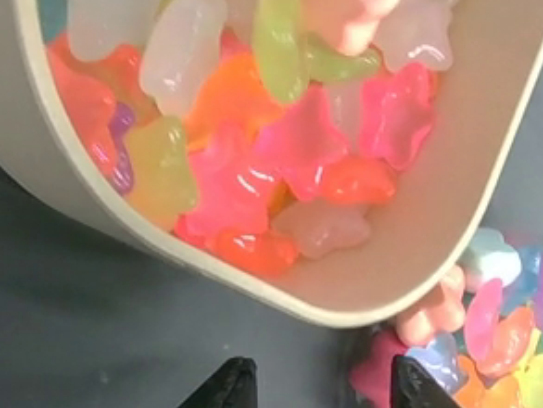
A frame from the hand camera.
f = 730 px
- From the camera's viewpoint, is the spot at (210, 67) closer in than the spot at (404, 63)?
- Yes
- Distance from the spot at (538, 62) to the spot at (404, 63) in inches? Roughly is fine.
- About 1 inch
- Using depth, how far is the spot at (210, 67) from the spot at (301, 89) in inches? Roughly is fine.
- About 1 inch
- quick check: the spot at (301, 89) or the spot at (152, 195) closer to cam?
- The spot at (152, 195)
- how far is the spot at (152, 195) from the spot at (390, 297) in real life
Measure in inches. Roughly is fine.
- About 2 inches
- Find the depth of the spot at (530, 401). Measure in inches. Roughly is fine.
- About 8 inches
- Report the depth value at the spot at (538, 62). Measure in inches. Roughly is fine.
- About 6 inches
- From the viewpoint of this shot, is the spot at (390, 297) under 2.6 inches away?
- No
